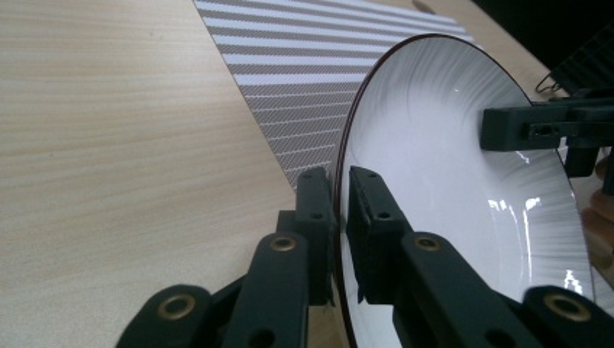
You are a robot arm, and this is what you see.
Q1. What distance separates the point at (x=442, y=142) from the camera?
A1. The camera is 17.3cm from the point at (x=442, y=142).

Q2. The point at (x=230, y=25) — depth?
A2. Looks like 26.2cm.

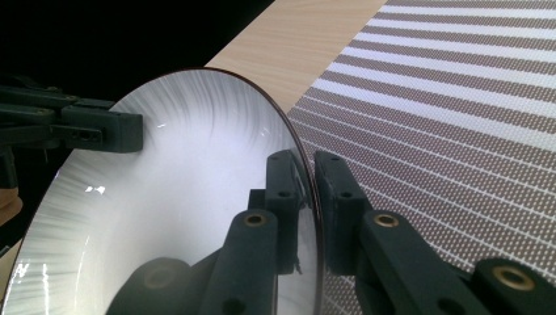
Q3. What distance separates the point at (x=210, y=217) from the camera?
A3. The camera is 16.5cm from the point at (x=210, y=217).

Q4. The point at (x=286, y=55) — depth?
A4. Looks like 28.8cm.

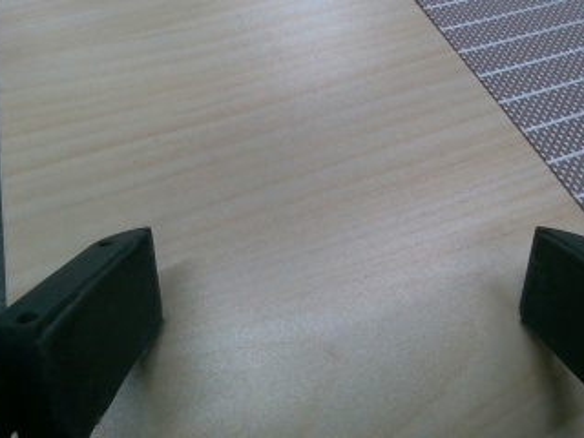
Q5. What distance separates the point at (x=181, y=232) from the camera?
A5. The camera is 11.0cm from the point at (x=181, y=232).

Q6. The point at (x=358, y=402) — depth?
A6. Looks like 8.9cm.

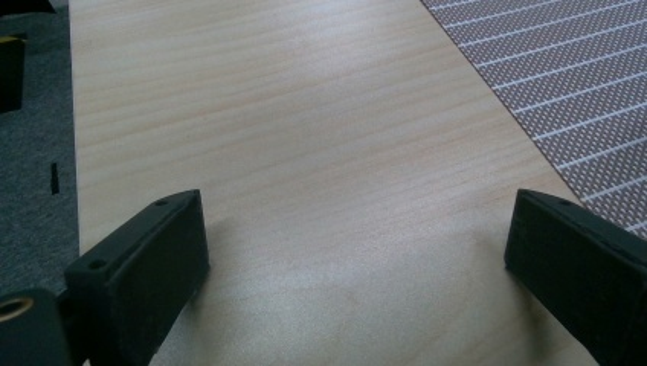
Q7. What distance separates the point at (x=32, y=31) from the camera?
A7. The camera is 127.1cm from the point at (x=32, y=31).

Q8. The point at (x=547, y=35) — depth?
A8. Looks like 14.6cm.

